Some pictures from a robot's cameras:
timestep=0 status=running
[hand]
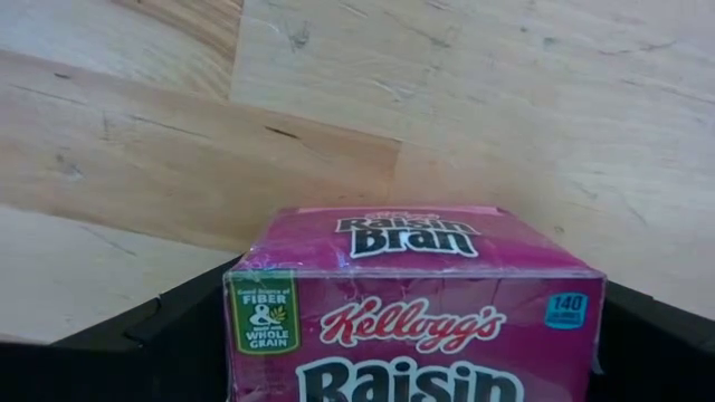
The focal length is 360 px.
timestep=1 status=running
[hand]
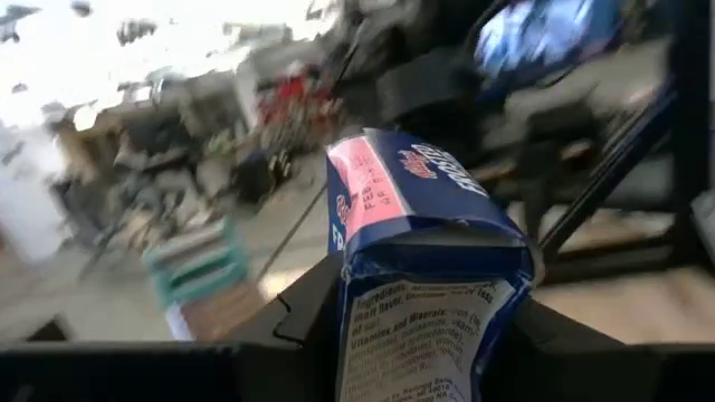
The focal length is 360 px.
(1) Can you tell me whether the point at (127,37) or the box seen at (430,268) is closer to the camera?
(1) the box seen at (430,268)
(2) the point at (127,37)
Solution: 1
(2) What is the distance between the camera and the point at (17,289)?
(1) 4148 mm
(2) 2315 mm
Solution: 1
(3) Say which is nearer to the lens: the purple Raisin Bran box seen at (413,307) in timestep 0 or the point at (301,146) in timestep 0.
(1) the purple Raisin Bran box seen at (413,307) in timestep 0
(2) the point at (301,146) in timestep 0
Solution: 1
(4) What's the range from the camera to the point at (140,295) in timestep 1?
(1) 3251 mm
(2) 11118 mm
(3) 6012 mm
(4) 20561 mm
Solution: 1
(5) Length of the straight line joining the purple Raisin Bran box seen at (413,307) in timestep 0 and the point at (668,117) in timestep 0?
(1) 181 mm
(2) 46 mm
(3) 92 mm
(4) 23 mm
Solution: 3
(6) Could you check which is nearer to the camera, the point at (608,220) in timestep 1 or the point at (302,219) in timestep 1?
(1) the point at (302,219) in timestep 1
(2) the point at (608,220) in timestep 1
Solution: 2
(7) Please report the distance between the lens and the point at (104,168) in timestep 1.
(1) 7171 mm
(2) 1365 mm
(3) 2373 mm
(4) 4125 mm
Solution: 4
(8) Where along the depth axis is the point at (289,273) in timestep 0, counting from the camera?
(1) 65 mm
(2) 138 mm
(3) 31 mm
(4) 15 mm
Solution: 1
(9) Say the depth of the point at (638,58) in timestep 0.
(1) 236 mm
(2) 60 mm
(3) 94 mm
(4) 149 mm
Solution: 3
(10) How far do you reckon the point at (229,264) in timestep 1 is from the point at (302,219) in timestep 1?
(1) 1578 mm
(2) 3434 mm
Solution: 2
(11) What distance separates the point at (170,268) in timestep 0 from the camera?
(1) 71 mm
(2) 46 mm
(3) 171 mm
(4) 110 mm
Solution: 4
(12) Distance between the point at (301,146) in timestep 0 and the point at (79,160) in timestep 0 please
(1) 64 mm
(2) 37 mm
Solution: 1
